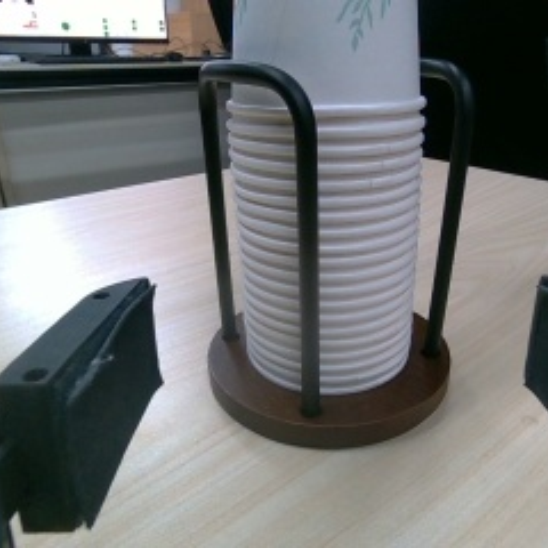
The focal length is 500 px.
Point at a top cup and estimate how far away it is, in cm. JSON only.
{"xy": [343, 42], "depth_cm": 14.6}
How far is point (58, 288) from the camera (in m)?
0.301
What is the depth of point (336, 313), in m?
0.178
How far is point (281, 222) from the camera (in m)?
0.169
